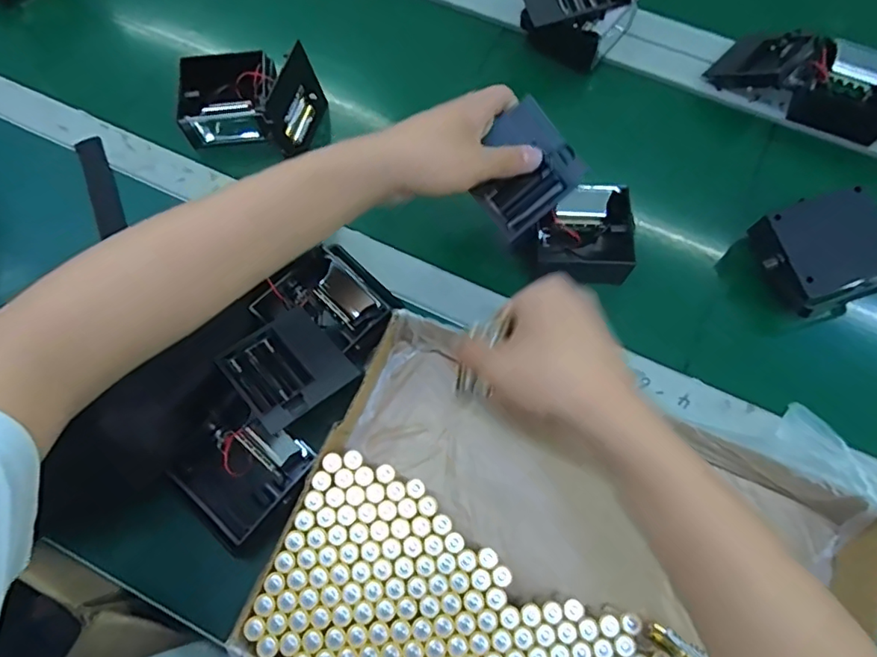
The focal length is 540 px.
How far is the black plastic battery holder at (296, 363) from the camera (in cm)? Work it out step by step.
Opposite edges: (243, 399), (330, 338)
True span ≈ 8.1 cm
Span in the image = √((330 − 243)² + (399 − 338)²) = 106 px
Depth = focal length × true span ÷ span in the image = 540 × 8.1 ÷ 106 = 41.3 cm
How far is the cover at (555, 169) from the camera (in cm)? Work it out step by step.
Opposite edges: (494, 119), (560, 201)
True span ≈ 8.4 cm
Span in the image = √((560 − 494)² + (201 − 119)²) = 105 px
Depth = focal length × true span ÷ span in the image = 540 × 8.4 ÷ 105 = 43.2 cm
